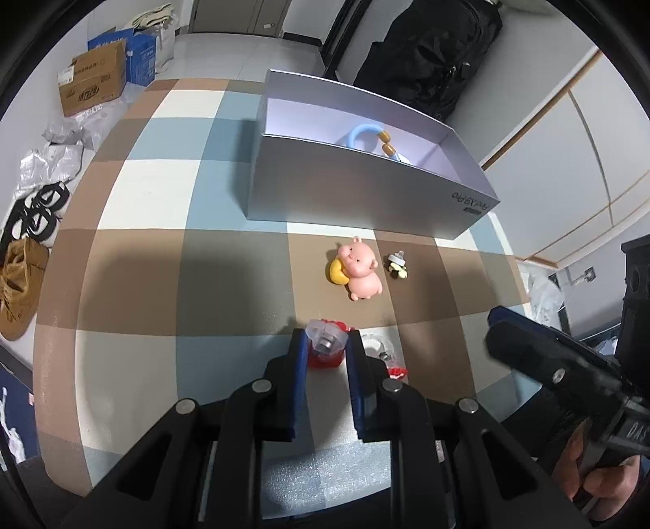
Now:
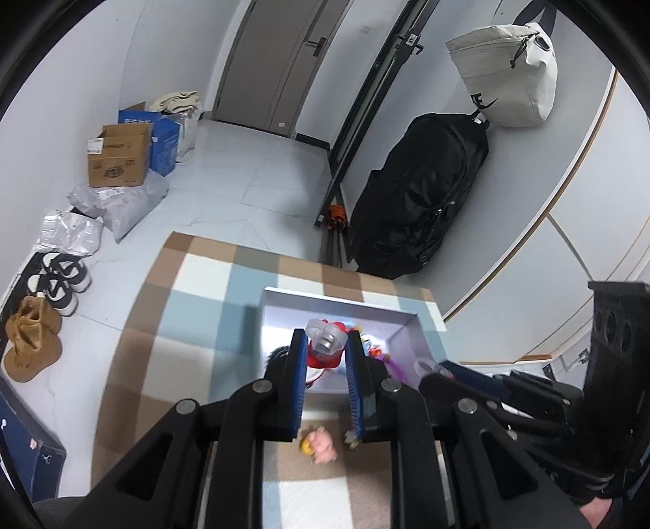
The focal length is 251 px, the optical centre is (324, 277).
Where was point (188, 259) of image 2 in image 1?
[172, 93]
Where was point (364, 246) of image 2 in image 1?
hidden
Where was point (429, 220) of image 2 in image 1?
[443, 77]
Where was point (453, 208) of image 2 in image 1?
[467, 70]
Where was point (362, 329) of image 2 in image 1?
[390, 139]
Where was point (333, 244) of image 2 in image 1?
hidden
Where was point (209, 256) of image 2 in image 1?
[197, 88]
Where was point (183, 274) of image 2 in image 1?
[166, 104]
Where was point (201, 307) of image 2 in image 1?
[186, 125]
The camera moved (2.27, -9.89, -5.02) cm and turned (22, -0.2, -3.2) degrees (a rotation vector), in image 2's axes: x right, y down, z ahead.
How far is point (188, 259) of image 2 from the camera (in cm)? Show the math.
Same point in image 1: (172, 93)
Lens distortion: too large to triangulate
Depth ≈ 28.2 cm
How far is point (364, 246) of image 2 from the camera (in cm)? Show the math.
Same point in image 1: hidden, so can't triangulate
Depth ≈ 61.6 cm
